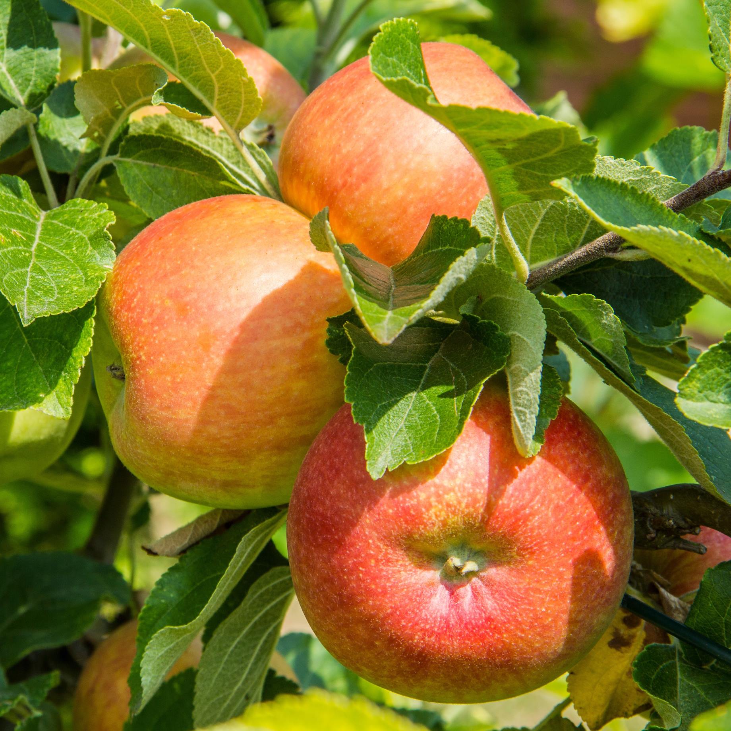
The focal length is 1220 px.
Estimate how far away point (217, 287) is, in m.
0.29
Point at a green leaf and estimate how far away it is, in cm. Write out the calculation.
Pixel: (486, 130)
Endpoints: (372, 45), (561, 196)
Size in the image = √((561 − 372)² + (196 − 45)²) = 242 px
Real size ≈ 4.9 cm
Depth = focal length × real size / size in the image = 1220 × 4.9 / 242 = 24.7 cm
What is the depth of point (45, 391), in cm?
29.3
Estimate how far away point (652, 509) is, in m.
0.31
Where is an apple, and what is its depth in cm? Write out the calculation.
Pixel: (463, 554)
Endpoints: (293, 577), (632, 534)
Size in the image = √((632 − 293)² + (577 − 534)²) = 342 px
Real size ≈ 7.6 cm
Depth = focal length × real size / size in the image = 1220 × 7.6 / 342 = 27.1 cm
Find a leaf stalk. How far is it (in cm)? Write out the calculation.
Pixel: (42, 167)
Endpoints: (28, 124), (55, 207)
Size in the image = √((55 − 28)² + (207 − 124)²) = 87 px
Real size ≈ 2.4 cm
Depth = focal length × real size / size in the image = 1220 × 2.4 / 87 = 33.7 cm
